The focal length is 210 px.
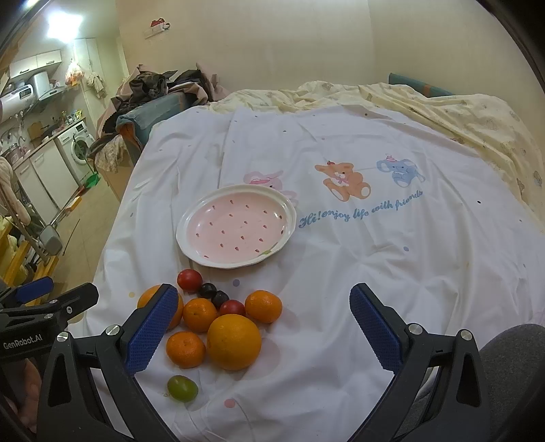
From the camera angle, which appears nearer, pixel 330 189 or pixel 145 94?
pixel 330 189

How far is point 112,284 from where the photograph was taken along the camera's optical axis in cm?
25.6

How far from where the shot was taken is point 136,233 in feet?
1.08

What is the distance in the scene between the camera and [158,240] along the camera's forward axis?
33.5 centimetres

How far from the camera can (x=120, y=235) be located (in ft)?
1.09

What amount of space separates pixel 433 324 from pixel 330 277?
16.2cm

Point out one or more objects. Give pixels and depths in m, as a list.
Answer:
- white printed bed sheet (392,272): 0.250 m

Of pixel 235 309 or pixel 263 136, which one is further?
pixel 263 136

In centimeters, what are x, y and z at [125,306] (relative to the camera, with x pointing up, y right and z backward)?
(-11.5, -20.1, -23.8)

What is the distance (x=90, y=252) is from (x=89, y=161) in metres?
0.73

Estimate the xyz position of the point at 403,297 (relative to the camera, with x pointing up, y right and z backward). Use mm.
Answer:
(-93, 181, -219)

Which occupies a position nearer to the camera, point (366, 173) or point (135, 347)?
point (135, 347)

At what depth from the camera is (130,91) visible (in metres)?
0.70

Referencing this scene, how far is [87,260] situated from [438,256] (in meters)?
1.66

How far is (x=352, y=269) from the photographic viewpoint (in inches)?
10.58

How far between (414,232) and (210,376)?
1.183 ft

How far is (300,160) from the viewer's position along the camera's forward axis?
18.99 inches

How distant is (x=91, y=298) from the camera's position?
117 millimetres
